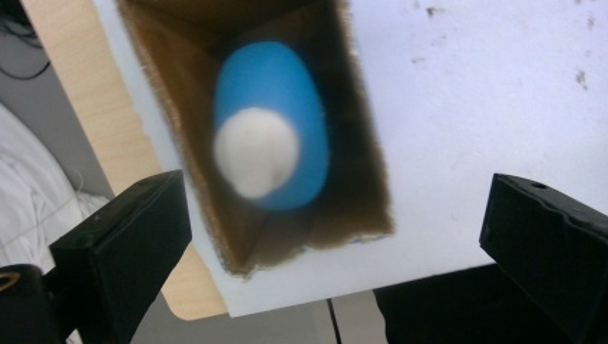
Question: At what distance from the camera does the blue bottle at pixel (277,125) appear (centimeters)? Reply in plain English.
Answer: Somewhere near 11.7 cm.

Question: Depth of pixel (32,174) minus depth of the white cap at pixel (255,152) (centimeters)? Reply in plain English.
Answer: About 91.8 cm.

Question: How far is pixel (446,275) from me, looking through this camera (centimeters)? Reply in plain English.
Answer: I'd estimate 43.2 cm.

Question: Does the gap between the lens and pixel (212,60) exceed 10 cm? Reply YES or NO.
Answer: YES

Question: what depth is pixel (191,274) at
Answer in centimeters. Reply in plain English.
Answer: 36.7 cm from the camera.

